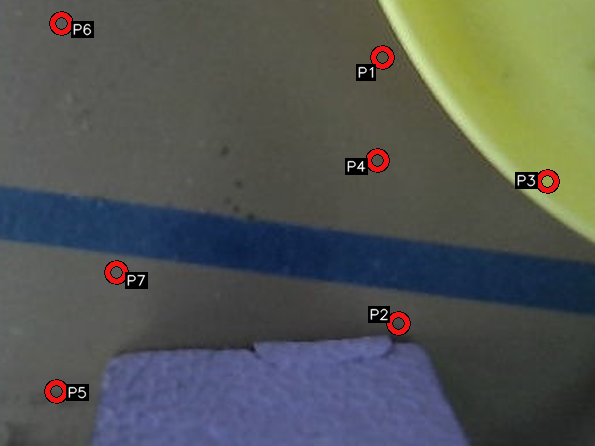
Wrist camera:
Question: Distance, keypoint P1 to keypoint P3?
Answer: 3.3 cm

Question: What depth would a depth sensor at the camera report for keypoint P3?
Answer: 13.1 cm

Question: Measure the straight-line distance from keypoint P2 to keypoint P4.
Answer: 3.3 cm

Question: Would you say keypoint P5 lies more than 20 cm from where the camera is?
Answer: No

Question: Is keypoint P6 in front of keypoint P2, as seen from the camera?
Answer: Yes

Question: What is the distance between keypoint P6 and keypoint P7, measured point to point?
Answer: 4.5 cm

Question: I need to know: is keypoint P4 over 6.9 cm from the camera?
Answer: Yes

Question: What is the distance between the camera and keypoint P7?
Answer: 14.7 cm

